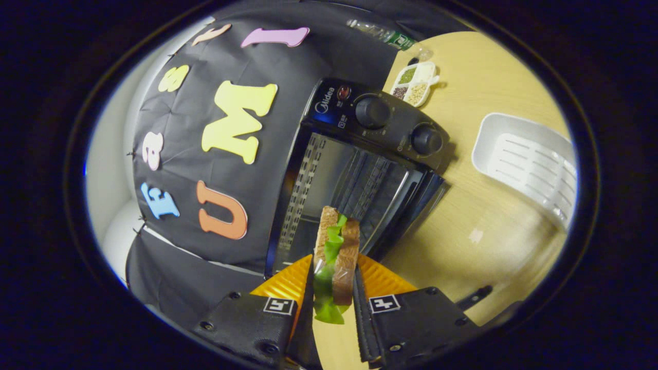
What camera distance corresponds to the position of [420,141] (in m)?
0.157

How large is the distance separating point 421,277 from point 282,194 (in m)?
0.222

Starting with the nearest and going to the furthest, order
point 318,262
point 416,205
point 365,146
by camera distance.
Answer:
point 318,262 → point 365,146 → point 416,205

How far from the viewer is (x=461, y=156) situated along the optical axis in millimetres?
169

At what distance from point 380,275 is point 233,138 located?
64.8 cm

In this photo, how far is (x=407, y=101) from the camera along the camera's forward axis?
28.1 centimetres

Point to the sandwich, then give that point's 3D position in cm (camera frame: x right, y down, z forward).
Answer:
(336, 254), at (0.5, 5.5, 11.2)

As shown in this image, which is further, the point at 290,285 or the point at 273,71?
the point at 273,71

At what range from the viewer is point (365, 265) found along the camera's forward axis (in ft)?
0.377

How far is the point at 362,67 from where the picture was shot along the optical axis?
1.345ft

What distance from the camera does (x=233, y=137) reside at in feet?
1.710

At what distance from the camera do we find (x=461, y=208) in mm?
158

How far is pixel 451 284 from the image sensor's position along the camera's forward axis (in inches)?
4.78

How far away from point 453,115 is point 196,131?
0.807 metres

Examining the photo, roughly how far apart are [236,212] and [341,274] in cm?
73.1

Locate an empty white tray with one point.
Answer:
[529, 164]

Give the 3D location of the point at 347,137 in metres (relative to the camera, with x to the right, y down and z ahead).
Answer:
(0.017, -0.056, 0.156)

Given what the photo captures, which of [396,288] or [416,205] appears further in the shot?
[416,205]

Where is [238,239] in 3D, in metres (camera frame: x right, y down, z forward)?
(-0.495, 0.317, 0.758)
